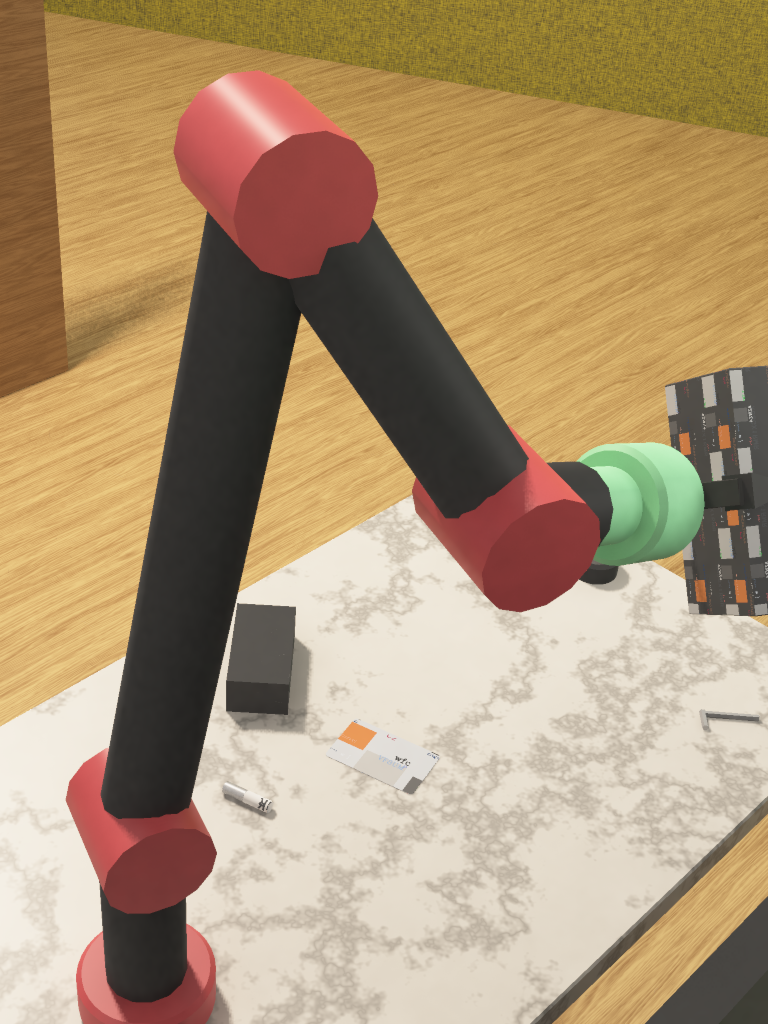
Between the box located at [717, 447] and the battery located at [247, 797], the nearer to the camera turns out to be the box.
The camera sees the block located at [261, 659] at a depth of 1.30 m.
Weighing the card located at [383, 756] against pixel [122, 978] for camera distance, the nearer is pixel [122, 978].
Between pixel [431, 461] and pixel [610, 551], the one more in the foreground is pixel [431, 461].
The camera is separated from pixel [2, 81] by 2.65 m.
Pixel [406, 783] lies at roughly 1.24 m from the camera.
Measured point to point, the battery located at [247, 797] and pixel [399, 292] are 0.60 m apart.
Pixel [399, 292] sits 0.73 m from the camera.
